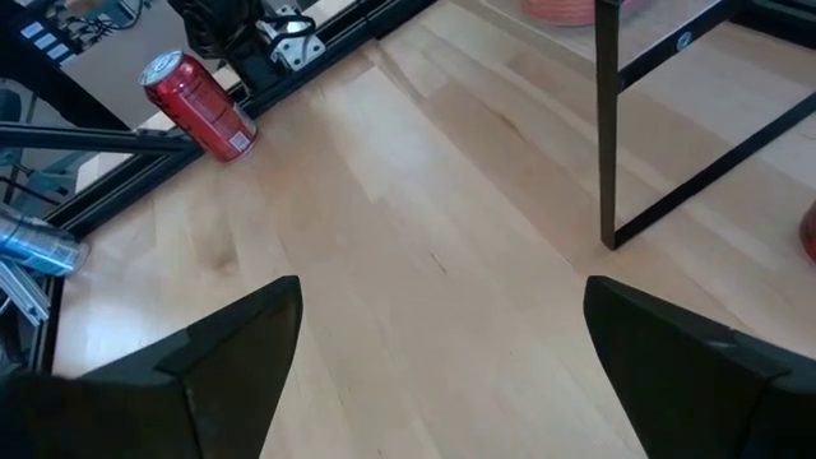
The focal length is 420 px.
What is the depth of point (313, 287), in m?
0.358
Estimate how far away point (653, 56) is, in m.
0.170
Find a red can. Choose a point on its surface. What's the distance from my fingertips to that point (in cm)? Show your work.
Where the fingertips would meet: at (448, 300), depth ≈ 10.9 cm
Red can: at (198, 105), depth ≈ 43.8 cm
Ahead = object depth - fingertip depth = 43.8 - 10.9 = 32.9 cm
Right of the fingertips ≈ -23.3 cm
Down from the fingertips ≈ -15.0 cm
Total distance = √(ahead² + right² + down²) = √(32.9² + (-23.3)² + (-15.0)²) = 43.0 cm
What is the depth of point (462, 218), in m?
0.338
